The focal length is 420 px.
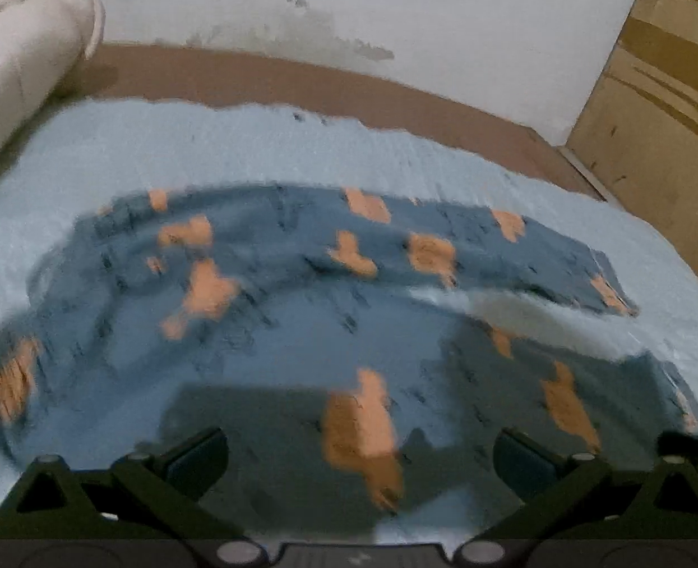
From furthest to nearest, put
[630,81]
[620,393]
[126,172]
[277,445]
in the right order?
[630,81], [126,172], [620,393], [277,445]

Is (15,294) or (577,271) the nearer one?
(15,294)

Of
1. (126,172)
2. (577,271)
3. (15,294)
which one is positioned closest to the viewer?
(15,294)

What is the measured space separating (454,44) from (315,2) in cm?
47.8

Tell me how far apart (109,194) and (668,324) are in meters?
0.723

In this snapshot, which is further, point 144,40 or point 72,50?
point 144,40

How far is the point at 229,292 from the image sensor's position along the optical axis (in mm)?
284

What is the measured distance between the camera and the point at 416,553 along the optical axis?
5.4 centimetres

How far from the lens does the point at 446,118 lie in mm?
1087

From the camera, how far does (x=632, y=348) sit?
1.277 feet

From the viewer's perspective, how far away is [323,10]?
114.9cm

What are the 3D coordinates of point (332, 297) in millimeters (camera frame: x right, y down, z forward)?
(-13, 10, 321)

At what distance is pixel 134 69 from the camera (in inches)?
35.58

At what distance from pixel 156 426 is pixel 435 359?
197 millimetres

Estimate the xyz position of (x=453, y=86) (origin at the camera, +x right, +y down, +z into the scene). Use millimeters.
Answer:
(355, -698, 1304)

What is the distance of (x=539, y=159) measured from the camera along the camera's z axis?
1.062 m

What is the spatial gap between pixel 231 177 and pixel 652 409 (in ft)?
1.653

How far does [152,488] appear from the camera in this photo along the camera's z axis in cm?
7.4

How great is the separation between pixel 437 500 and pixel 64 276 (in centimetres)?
30.5

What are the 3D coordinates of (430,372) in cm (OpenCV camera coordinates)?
(5.8, 6.2, 28.5)

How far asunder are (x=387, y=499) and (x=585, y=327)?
1.020ft

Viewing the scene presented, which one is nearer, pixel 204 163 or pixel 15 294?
pixel 15 294

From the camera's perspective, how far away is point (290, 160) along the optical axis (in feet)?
1.627
